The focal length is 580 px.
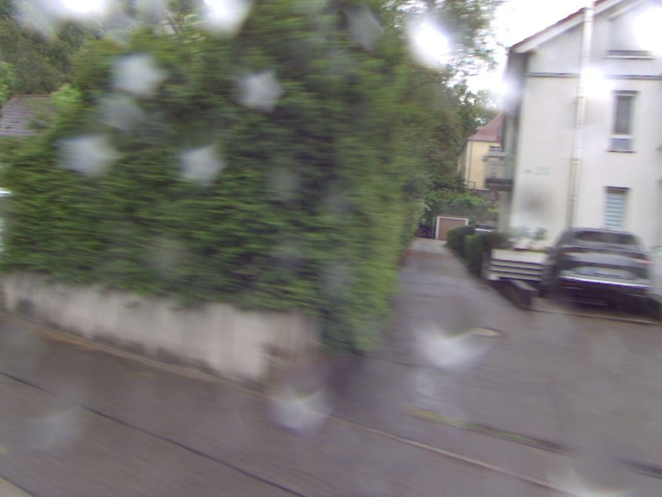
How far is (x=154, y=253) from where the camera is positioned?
6106 millimetres

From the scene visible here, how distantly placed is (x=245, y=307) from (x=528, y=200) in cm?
1342

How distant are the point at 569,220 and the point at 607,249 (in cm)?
638

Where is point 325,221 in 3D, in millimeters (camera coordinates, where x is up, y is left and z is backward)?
(251, 48, -5585)

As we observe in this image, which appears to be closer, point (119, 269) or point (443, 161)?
point (119, 269)

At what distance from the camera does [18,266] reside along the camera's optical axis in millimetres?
7459

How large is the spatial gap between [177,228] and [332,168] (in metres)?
1.67

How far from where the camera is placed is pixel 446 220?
56.1 m

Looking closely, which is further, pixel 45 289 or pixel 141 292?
pixel 45 289

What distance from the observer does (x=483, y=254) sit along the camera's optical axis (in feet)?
59.3

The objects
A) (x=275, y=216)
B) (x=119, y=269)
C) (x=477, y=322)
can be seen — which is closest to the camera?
(x=275, y=216)

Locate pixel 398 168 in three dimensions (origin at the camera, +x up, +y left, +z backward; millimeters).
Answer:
(1234, -1085, -9232)

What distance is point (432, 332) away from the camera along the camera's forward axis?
8311 mm

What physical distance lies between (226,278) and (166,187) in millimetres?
1139

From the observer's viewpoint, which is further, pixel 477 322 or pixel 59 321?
pixel 477 322

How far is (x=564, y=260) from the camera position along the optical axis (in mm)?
10850

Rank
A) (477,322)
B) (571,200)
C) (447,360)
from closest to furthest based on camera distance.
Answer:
(447,360)
(477,322)
(571,200)

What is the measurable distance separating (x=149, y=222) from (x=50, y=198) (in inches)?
71.5

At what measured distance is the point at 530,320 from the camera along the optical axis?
957 cm

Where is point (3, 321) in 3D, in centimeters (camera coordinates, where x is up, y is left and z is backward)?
(-83, 388, -703)

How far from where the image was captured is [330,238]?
5.81m

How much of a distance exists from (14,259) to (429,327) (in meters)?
5.60

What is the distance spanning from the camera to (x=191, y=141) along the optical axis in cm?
585
